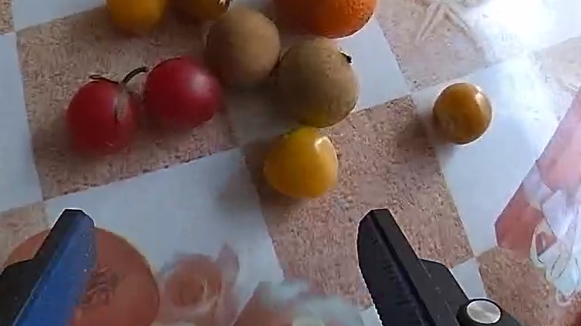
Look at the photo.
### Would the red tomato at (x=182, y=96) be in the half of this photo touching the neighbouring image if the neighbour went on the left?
Yes.

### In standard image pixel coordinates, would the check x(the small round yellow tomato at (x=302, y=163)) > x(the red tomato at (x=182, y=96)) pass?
Yes.

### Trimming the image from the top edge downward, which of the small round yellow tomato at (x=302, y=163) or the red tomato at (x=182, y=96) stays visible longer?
The small round yellow tomato.

